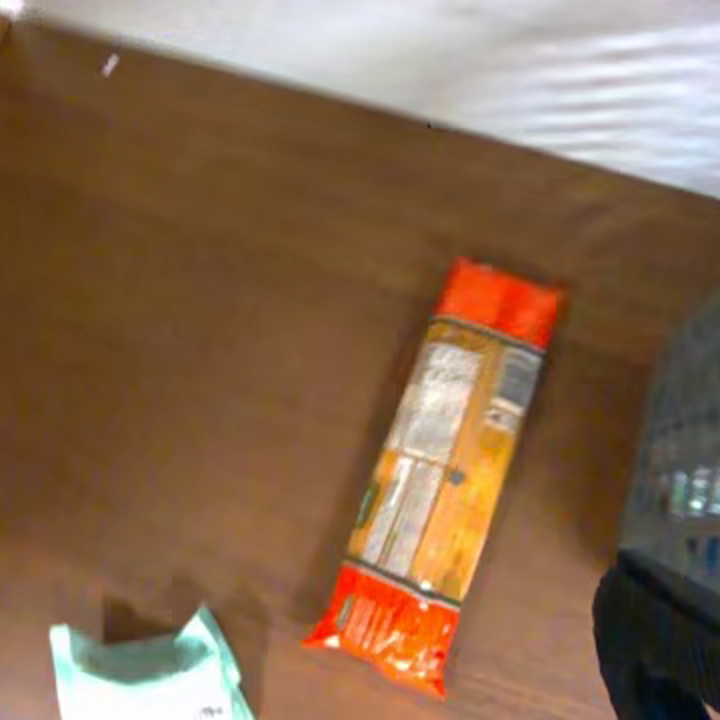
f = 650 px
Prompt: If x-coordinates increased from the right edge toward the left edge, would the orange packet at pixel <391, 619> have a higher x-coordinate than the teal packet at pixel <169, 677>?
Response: No.

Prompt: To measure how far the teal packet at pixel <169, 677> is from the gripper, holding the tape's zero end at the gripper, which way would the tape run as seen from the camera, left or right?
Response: Left.

